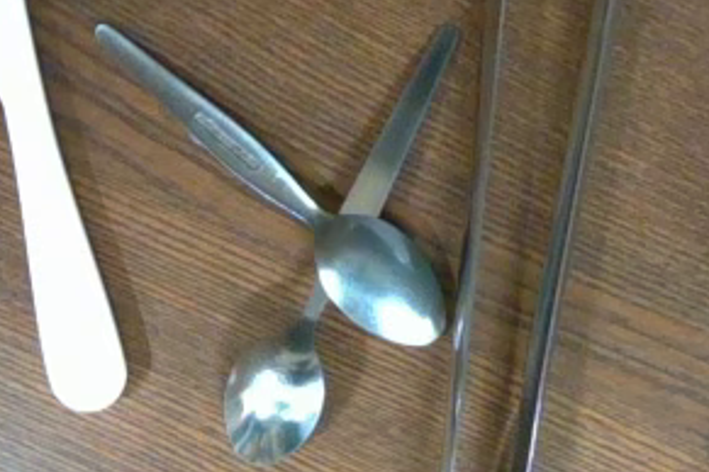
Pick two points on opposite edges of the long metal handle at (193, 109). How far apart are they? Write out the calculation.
True size: about 8.6 cm
Endpoints: (99, 24), (315, 220)
Size in the image = sqrt((315 - 99)^2 + (220 - 24)^2) = 292 px
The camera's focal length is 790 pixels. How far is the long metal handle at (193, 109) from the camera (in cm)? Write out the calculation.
Depth = focal length * true size / size in the image = 790 * 8.6 / 292 = 23.3 cm
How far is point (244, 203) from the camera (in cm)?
23.1
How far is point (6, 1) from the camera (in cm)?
22.8
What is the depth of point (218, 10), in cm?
23.3
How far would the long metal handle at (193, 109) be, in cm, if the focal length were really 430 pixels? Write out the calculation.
Depth = focal length * true size / size in the image = 430 * 8.6 / 292 = 12.7 cm
